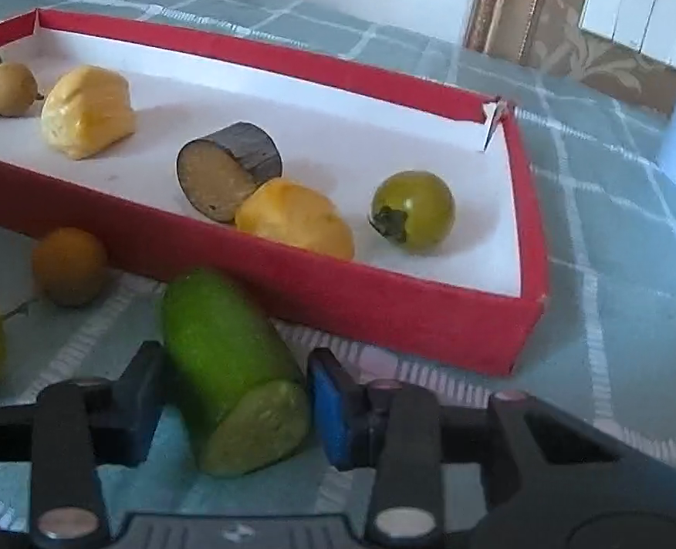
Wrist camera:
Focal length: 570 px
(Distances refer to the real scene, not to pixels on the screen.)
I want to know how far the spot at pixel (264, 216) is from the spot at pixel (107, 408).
about 121 mm

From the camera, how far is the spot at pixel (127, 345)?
about 175 mm

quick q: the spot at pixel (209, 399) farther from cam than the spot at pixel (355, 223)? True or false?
false

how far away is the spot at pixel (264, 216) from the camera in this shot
about 203 mm

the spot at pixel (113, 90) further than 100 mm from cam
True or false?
true

